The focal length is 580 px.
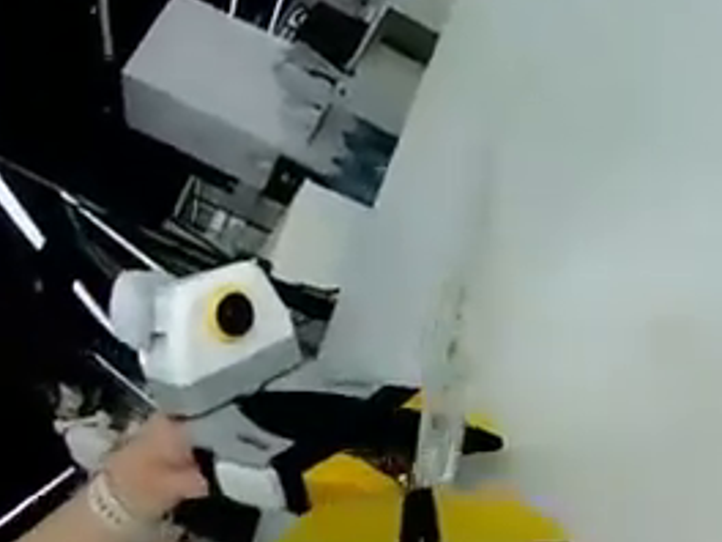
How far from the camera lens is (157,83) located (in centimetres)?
427.3

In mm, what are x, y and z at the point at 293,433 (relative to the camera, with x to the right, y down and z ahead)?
(-30, 71, 245)

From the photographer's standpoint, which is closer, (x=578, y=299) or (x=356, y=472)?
(x=356, y=472)

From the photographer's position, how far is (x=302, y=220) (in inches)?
88.67

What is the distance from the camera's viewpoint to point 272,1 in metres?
5.381

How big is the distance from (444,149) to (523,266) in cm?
28.2

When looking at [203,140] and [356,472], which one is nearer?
[356,472]

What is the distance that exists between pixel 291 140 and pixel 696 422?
4.375 m

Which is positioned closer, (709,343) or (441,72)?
(709,343)

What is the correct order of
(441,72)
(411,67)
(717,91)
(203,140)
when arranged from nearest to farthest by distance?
(717,91) → (441,72) → (411,67) → (203,140)

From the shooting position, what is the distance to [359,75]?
11.578ft

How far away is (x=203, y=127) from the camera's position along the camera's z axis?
4.461 metres

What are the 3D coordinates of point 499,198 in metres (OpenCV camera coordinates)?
(0.094, -0.049, 0.382)

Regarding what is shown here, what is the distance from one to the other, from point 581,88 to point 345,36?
3.447 metres

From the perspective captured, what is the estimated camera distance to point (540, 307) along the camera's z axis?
0.895 feet

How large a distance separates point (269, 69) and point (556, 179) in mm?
4496

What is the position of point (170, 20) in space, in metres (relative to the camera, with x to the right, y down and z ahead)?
(-1.674, -2.091, 4.409)

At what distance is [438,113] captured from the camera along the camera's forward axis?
0.651 m

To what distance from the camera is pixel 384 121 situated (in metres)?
3.645

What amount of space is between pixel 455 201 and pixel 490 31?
0.251m

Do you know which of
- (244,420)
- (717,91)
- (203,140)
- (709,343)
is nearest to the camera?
(709,343)

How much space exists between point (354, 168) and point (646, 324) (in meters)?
4.084

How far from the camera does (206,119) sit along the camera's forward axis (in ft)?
14.312
